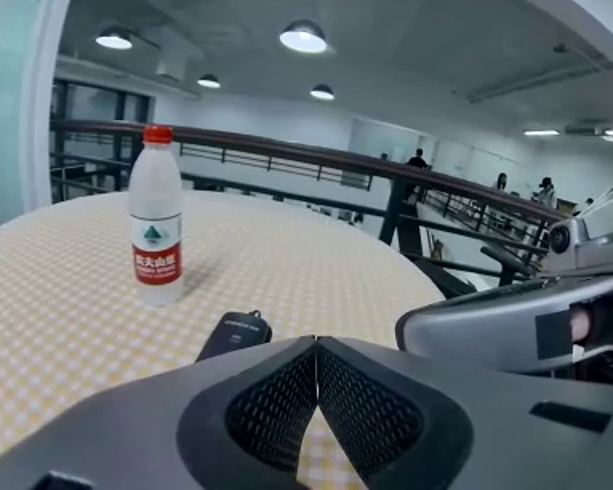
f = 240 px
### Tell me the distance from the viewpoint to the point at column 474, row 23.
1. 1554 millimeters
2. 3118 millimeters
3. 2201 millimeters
3

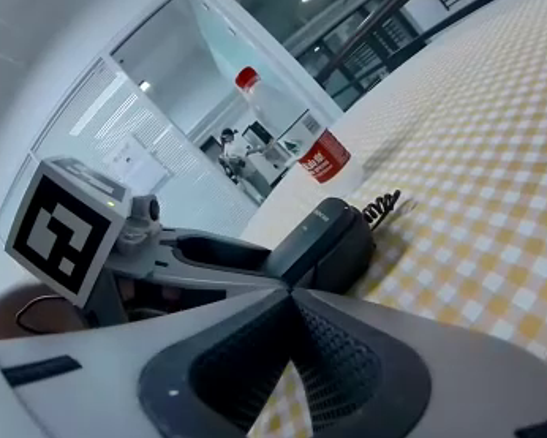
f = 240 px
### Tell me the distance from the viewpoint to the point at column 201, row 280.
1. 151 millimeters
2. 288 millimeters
1

